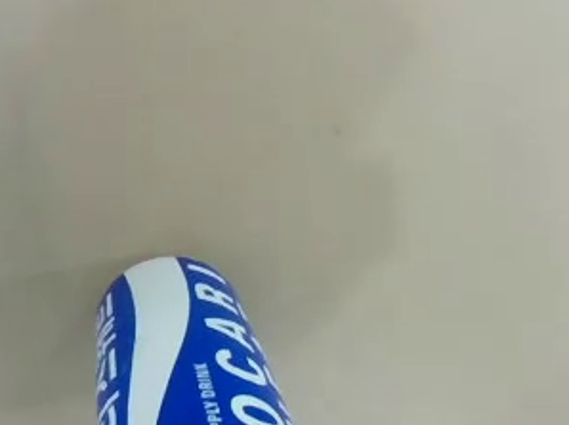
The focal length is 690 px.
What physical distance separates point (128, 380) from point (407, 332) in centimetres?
13.9

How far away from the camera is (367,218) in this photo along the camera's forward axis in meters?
0.25

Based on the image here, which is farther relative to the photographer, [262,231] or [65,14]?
[262,231]

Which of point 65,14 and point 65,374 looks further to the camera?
point 65,374

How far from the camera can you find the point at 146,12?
0.20m

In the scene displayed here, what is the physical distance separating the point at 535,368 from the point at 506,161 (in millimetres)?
100

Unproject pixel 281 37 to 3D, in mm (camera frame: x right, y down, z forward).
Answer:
(0, -57, 219)

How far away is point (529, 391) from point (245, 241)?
15.6 cm

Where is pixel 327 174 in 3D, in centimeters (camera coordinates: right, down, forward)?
(1.5, -1.3, 23.8)

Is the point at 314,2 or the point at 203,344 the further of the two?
the point at 314,2

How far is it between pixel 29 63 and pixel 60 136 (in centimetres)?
2.5

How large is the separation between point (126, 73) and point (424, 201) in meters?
0.11

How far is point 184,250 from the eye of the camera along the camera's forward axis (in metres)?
0.23

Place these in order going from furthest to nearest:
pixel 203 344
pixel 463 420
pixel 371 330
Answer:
1. pixel 463 420
2. pixel 371 330
3. pixel 203 344

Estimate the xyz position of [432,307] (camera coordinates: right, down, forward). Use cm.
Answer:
(5.9, 3.6, 26.7)

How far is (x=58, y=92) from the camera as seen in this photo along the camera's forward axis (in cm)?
20.6

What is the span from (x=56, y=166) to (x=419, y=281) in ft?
0.46

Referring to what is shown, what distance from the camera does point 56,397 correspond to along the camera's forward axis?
239 mm

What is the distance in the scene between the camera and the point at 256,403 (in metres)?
0.15

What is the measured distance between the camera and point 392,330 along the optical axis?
266 millimetres

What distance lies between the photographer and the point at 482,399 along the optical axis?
291 millimetres

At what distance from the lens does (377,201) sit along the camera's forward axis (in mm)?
246

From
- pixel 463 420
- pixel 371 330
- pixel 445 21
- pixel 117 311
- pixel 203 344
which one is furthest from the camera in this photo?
pixel 463 420
